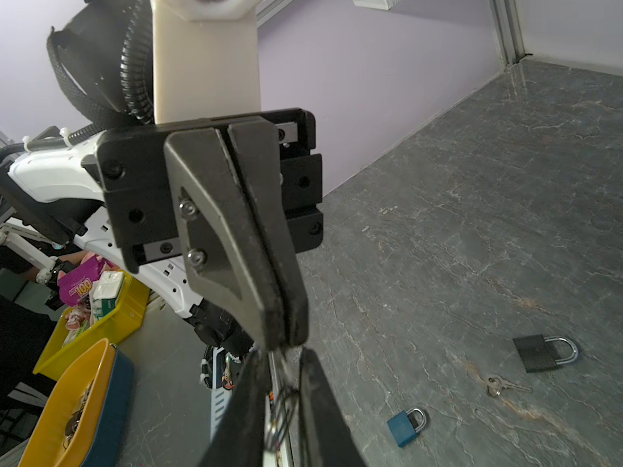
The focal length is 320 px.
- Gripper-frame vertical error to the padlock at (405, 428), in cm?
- Down 29.9 centimetres
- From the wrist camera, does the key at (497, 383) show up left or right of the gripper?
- Right
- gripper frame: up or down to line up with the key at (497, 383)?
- Down
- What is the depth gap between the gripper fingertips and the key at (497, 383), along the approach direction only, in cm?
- 15.2 centimetres
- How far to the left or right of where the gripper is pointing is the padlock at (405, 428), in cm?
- Right 14.3 centimetres
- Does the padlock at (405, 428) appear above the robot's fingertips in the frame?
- No
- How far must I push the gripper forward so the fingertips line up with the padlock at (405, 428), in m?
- 0.141 metres
